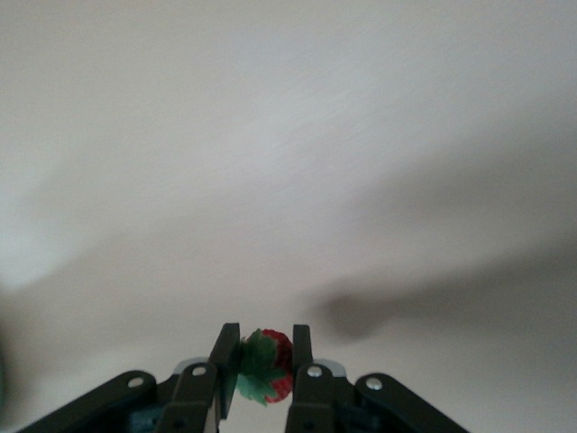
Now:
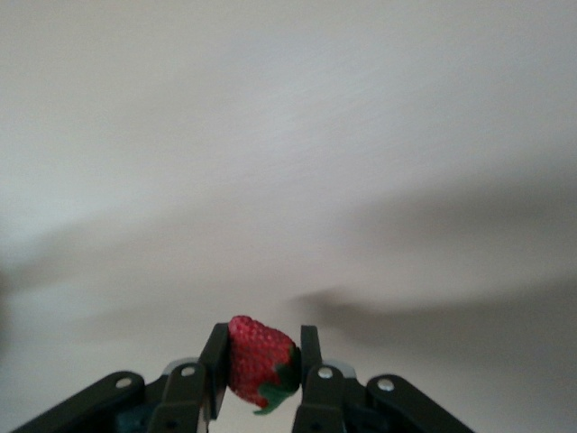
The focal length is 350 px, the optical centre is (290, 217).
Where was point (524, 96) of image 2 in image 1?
[485, 101]
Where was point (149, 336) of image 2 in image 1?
[170, 367]
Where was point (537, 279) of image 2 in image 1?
[524, 266]
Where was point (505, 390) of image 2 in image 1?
[511, 374]
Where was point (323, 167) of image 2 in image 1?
[311, 188]
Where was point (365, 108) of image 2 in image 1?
[343, 129]
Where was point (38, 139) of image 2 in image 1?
[42, 194]
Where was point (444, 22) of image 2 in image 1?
[403, 43]
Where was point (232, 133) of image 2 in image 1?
[223, 167]
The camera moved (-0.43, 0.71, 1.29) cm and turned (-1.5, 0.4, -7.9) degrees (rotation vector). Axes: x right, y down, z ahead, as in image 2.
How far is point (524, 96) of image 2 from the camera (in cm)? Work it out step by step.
In image 1: (485, 101)
Lens distortion: small
Corrected for the turn = (485, 101) rotated by (1.5, -0.4, 7.9) degrees = (498, 119)
Shift in x = 498 - 524 = -26 px
Pixels from centre = 498 - 290 = 208 px
Depth = (focal length * move right - pixels from centre * move ahead) / shift = (350 * (-0.43) - 208 * 1.29) / (-26) = (-150.5 - 268.32) / (-26) = -418.82 / (-26) = 16.1 cm
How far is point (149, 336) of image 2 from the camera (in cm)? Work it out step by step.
In image 1: (170, 367)
Lens distortion: small
Corrected for the turn = (170, 367) rotated by (1.5, -0.4, 7.9) degrees = (150, 339)
Shift in y = 339 - 336 = 3 px, too small to triangulate
Depth by eye: about 26.1 cm
